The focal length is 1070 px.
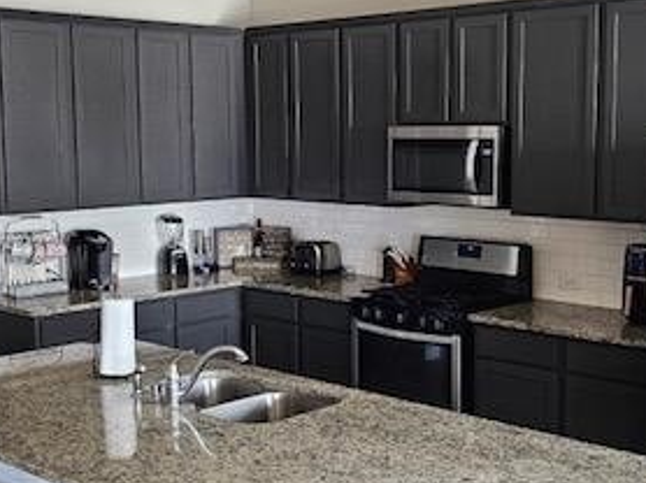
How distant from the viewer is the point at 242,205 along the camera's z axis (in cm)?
677

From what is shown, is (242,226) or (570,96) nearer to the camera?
(570,96)

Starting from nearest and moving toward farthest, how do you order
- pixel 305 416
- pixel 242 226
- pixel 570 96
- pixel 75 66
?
pixel 305 416 < pixel 570 96 < pixel 75 66 < pixel 242 226

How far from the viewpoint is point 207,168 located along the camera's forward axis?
6.21 metres

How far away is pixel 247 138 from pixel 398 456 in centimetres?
386

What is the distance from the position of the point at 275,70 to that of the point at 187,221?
3.48 feet

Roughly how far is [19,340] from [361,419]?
105 inches

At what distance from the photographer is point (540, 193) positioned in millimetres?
4922

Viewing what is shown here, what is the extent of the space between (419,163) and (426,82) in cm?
41

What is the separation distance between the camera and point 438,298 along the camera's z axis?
5.25m

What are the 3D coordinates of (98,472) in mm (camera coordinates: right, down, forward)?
(-553, 572, 2701)

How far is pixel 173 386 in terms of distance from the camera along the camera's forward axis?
337 centimetres

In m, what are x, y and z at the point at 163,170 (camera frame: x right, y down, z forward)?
(-0.88, -0.39, 5.99)

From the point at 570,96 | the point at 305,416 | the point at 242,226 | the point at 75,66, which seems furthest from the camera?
the point at 242,226

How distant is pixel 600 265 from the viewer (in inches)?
202

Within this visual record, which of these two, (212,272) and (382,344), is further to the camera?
(212,272)

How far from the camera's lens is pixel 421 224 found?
5.94 metres

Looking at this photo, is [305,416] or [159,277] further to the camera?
[159,277]

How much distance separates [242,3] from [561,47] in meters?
2.52

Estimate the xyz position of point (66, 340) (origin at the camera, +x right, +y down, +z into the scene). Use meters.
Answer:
(-1.24, 0.48, 5.29)

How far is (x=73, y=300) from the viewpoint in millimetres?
5457

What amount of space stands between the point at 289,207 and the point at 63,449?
383 cm

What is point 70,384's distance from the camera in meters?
3.64
